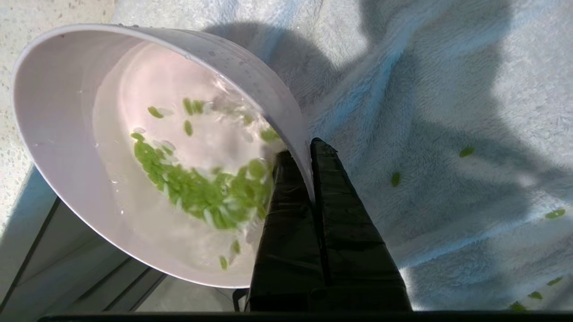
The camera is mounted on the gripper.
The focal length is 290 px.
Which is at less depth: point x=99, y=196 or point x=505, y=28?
Point x=505, y=28
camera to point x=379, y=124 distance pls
~14.2 cm
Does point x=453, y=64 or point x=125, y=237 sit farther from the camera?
Point x=125, y=237
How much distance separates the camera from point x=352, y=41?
~13.4 cm
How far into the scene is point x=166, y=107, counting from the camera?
~14.0 cm
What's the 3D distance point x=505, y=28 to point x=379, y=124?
~6.5 cm
